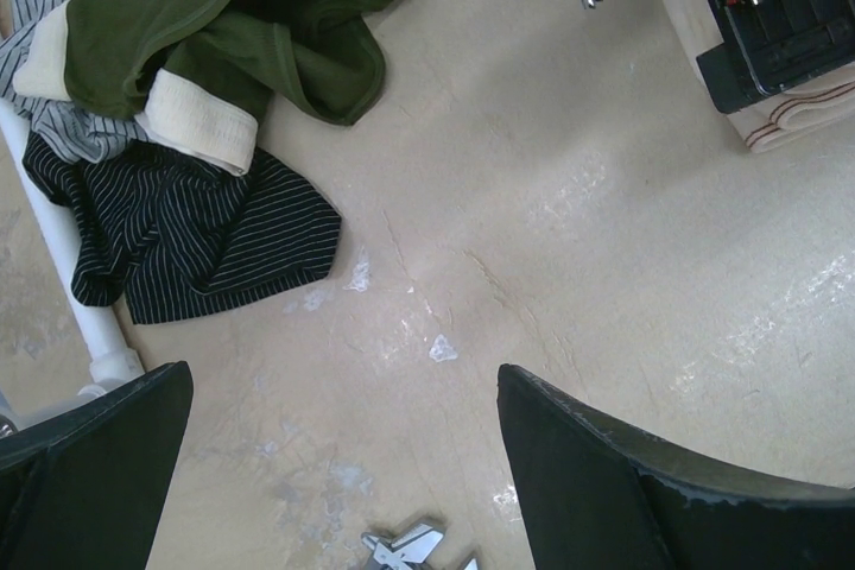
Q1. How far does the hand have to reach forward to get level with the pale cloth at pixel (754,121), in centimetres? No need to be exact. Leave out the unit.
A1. 15

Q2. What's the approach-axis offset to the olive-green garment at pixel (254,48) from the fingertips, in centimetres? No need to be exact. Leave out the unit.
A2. 20

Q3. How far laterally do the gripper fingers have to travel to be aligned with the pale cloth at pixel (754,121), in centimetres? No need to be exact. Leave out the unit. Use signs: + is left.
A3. -20

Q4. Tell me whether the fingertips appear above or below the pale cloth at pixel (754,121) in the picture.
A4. below

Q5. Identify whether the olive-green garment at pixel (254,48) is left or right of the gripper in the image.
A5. left

